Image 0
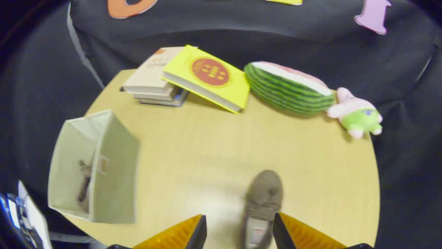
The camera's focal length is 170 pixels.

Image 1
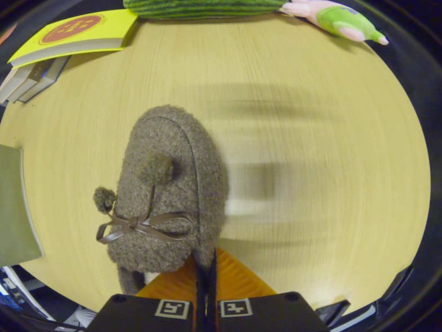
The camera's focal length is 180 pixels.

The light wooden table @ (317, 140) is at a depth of 191 mm.
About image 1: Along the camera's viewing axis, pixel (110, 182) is 193 mm out.
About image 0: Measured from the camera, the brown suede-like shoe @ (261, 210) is 275 mm away.
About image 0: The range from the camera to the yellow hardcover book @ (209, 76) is 502 mm.
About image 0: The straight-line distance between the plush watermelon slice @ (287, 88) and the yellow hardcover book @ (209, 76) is 231 mm.
